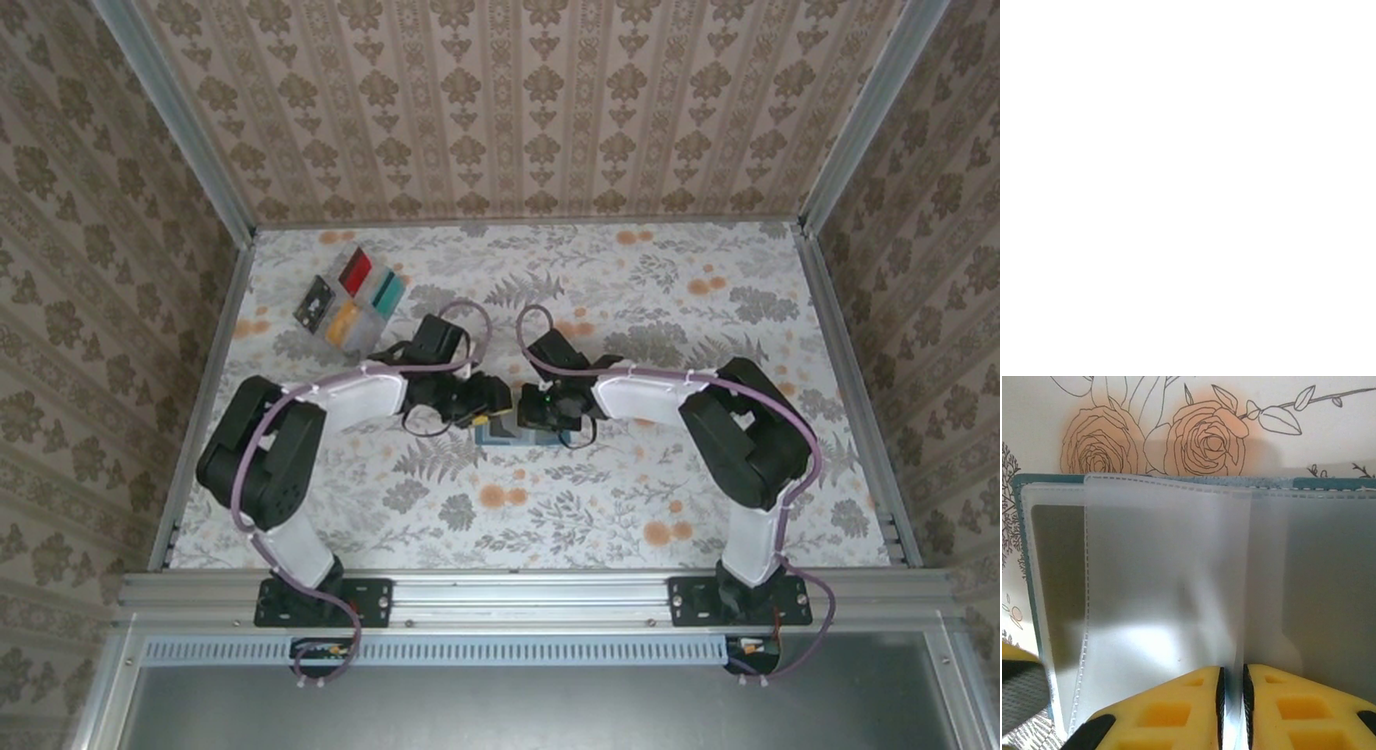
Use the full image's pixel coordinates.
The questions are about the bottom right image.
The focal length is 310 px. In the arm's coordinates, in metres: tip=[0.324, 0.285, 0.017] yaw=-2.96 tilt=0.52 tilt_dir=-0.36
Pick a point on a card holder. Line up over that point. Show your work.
Card holder: pixel (1369, 482)
Going straight down, the gripper lands at: (1234, 678)
Error right in the picture ≈ 0.034 m
Error up in the picture ≈ 0.058 m
Picture right, in the arm's axes = (cos(yaw), sin(yaw)) = (cos(-2.96), sin(-2.96)) = (-0.984, -0.181)
Picture up, in the arm's axes = (-sin(yaw), cos(yaw)) = (0.181, -0.984)
Move = error right × picture right + error up × picture up = 0.034 × (-0.984, -0.181) + 0.058 × (0.181, -0.984) = (-0.023, -0.063) m
Target = tip + move = (0.324, 0.285) + (-0.023, -0.063) = (0.301, 0.222) m
Length of the move = √((-0.023)² + (-0.063)²) = 0.067 m
Lined up already (within 0.02 m)? 0.067 ≥ 0.02, so no
